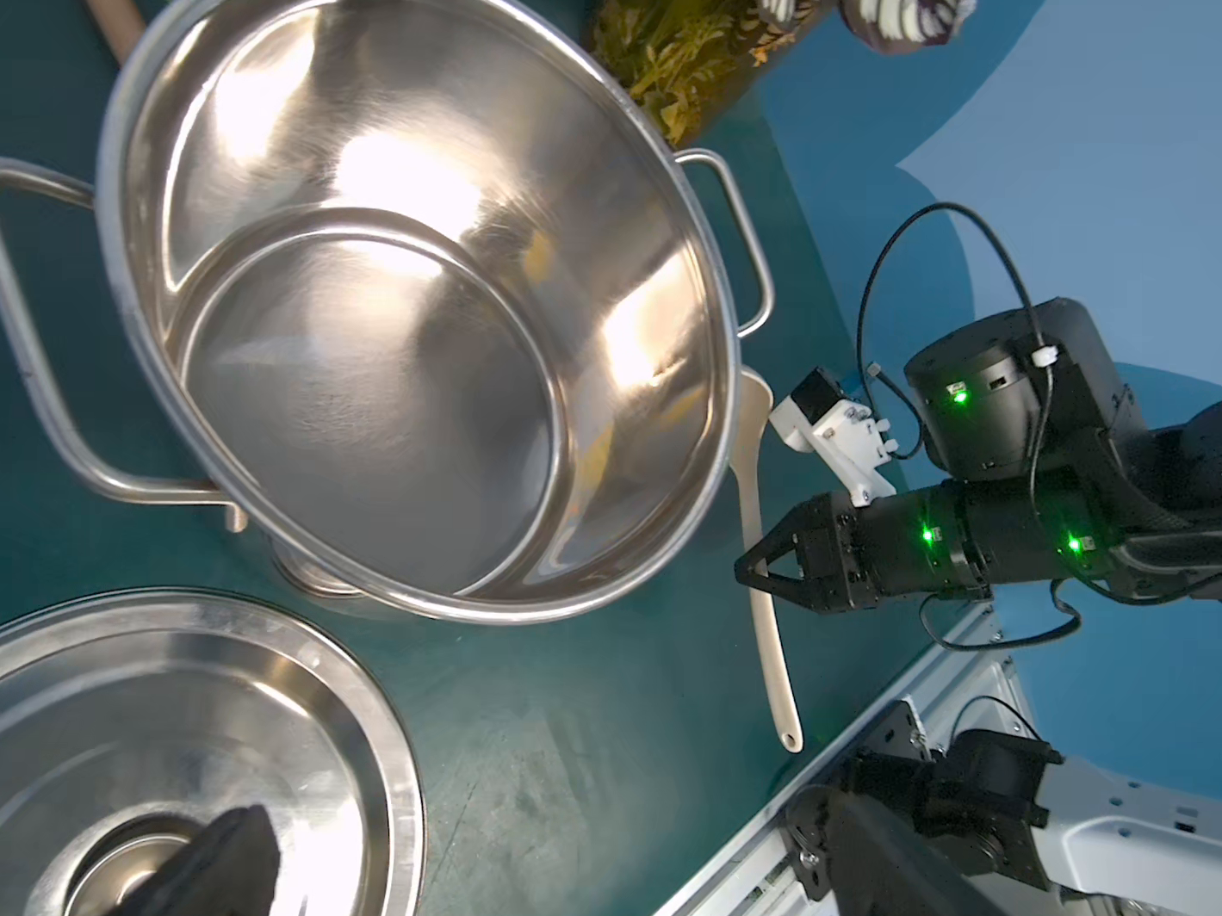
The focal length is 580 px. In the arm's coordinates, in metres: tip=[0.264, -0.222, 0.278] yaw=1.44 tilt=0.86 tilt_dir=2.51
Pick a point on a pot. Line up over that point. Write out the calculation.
Pot: pixel (363, 102)
Where the gripper would land: (323, 673)
Error right in the picture ≈ -0.019 m, after correcting for the viewing angle (in raw pixels, the point is right of the landing spot)
Error up in the picture ≈ 0.255 m
Picture right, in the arm's axes = (cos(yaw), sin(yaw)) = (cos(1.44), sin(1.44)) = (0.130, 0.991)
Picture up, in the arm's axes = (-sin(yaw), cos(yaw)) = (-0.991, 0.130)
Move = error right × picture right + error up × picture up = -0.019 × (0.130, 0.991) + 0.255 × (-0.991, 0.130) = (-0.255, 0.014) m
New position = tip + move = (0.264, -0.222) + (-0.255, 0.014) = (0.009, -0.208) m
Length of the move = √((-0.255)² + 0.014²) = 0.255 m
Already lined up (within 0.02 m)? 0.255 ≥ 0.02, so no
